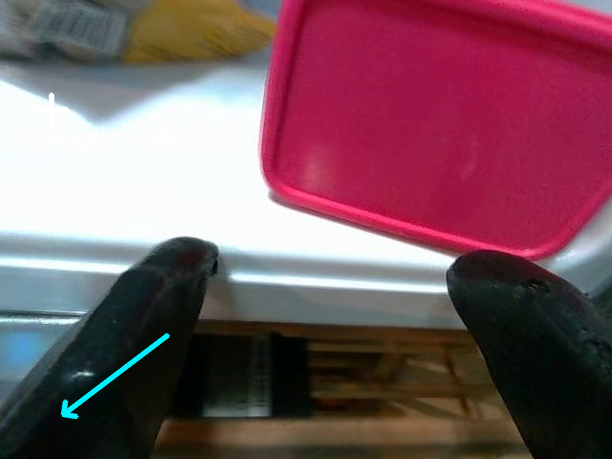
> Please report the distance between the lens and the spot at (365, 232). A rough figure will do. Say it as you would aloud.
Twelve centimetres.
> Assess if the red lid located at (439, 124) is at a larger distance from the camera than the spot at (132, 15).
No.
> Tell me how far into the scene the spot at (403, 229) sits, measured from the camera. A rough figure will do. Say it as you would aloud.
Eleven centimetres.
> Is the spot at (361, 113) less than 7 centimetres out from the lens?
No.
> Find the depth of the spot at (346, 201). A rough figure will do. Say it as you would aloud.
Eleven centimetres.
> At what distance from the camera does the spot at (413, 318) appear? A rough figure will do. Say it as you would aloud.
Twelve centimetres.
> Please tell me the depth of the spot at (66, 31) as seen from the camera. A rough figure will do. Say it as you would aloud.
Fourteen centimetres.
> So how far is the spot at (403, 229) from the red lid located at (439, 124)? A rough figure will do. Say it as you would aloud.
Three centimetres.
